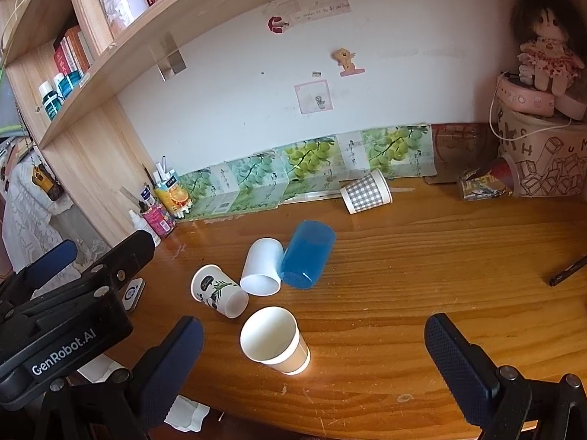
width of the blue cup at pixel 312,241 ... 6.4 cm
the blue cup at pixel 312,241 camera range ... 41.8 cm
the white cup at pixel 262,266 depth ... 41.1 cm
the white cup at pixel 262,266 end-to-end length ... 9.8 cm
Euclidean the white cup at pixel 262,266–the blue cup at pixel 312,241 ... 8.8 cm
